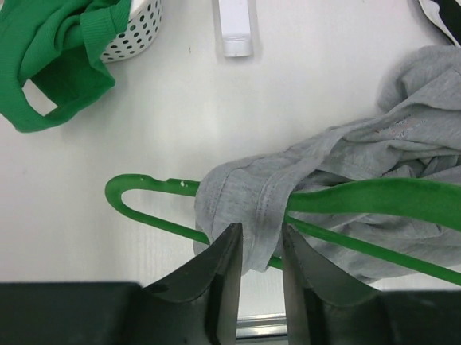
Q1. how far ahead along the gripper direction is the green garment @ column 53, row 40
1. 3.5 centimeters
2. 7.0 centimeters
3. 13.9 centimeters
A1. 3

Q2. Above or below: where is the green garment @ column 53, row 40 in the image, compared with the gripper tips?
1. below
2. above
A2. 2

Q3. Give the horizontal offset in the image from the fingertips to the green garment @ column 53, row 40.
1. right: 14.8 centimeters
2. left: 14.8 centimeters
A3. 2

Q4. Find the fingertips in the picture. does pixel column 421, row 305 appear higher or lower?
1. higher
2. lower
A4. 2

